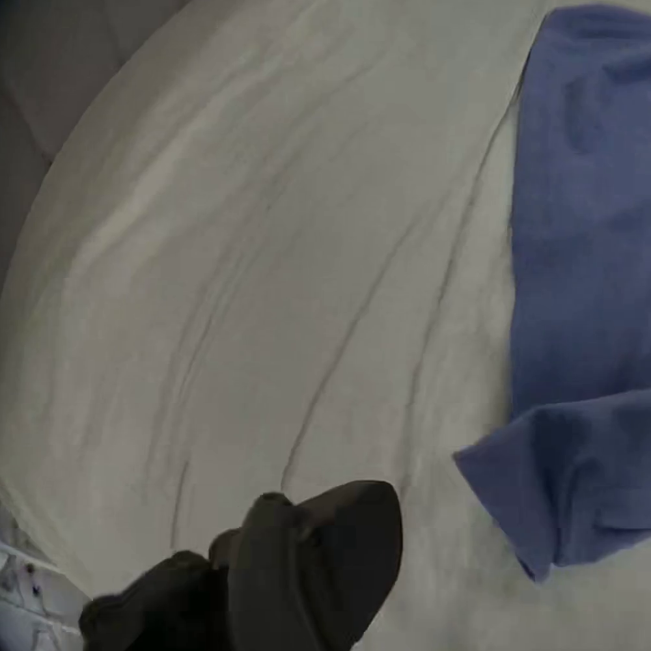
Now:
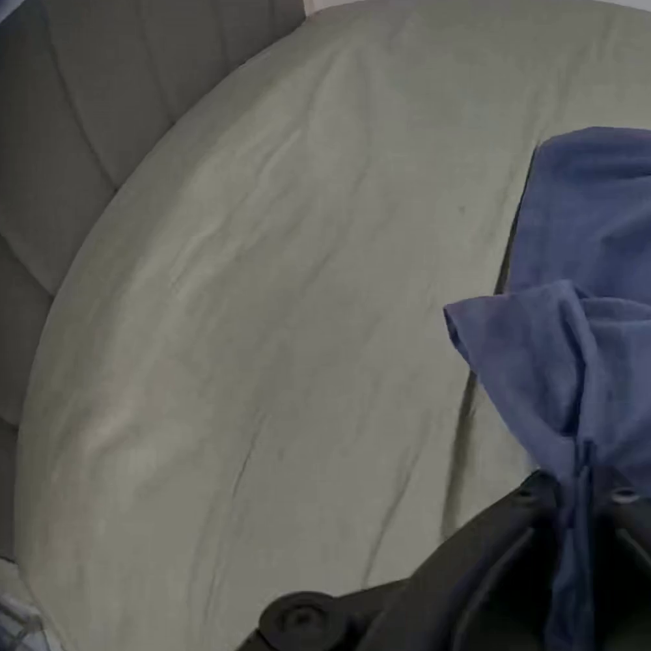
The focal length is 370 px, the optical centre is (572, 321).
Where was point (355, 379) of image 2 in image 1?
[391, 138]
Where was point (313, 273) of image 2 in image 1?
[353, 73]
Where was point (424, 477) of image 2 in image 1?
[449, 205]
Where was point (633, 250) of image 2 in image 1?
[627, 86]
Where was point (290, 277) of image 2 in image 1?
[329, 76]
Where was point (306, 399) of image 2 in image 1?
[342, 153]
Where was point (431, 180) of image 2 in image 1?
[459, 22]
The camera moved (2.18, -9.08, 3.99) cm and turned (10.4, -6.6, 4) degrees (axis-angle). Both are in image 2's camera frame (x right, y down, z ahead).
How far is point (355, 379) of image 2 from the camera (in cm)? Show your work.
In image 1: (391, 138)
Lens distortion: too large to triangulate
Estimated depth: about 16.2 cm
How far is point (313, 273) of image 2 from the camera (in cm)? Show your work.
In image 1: (353, 73)
Lens distortion: too large to triangulate
Estimated depth: about 18.7 cm
